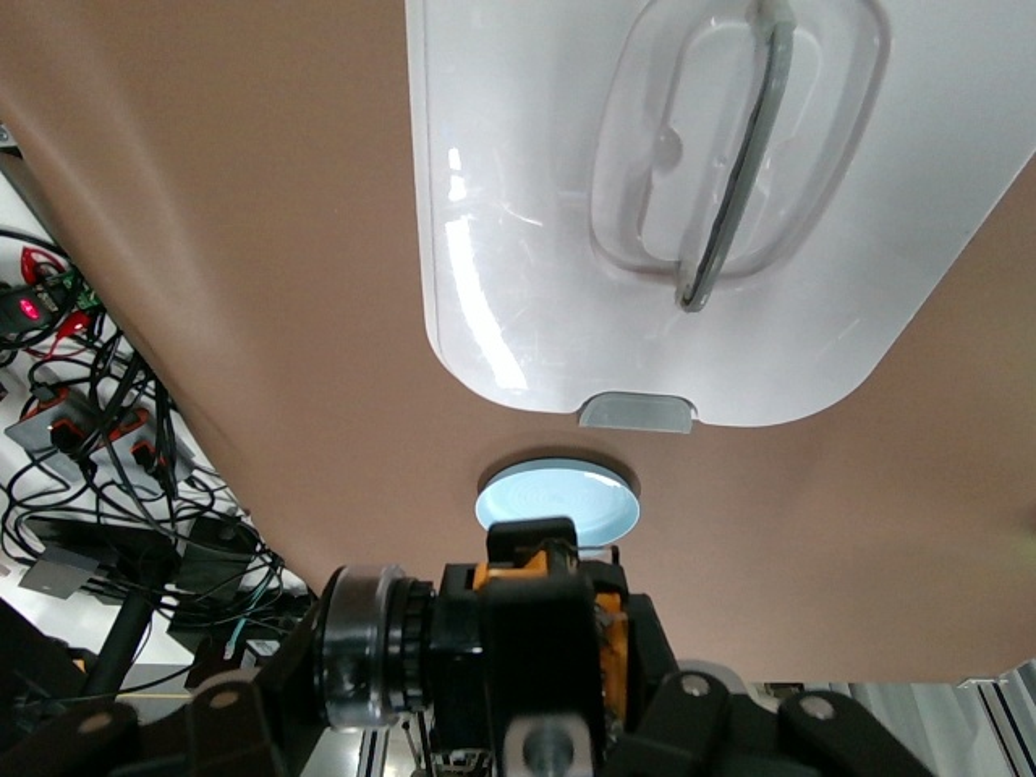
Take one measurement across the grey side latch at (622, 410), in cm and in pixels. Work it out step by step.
Real size ≈ 6.4 cm
Edges: (580, 408), (695, 415)
Size in pixels = sqrt((695 - 580)^2 + (415 - 408)^2) = 115 px
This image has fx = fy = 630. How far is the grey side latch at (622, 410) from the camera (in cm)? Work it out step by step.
Depth = focal length * real size / size in pixels = 630 * 6.4 / 115 = 35.1 cm
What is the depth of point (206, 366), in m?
0.56
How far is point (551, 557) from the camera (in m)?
0.14
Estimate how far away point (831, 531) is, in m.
0.75
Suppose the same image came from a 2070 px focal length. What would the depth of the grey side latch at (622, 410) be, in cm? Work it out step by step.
Depth = focal length * real size / size in pixels = 2070 * 6.4 / 115 = 115.2 cm
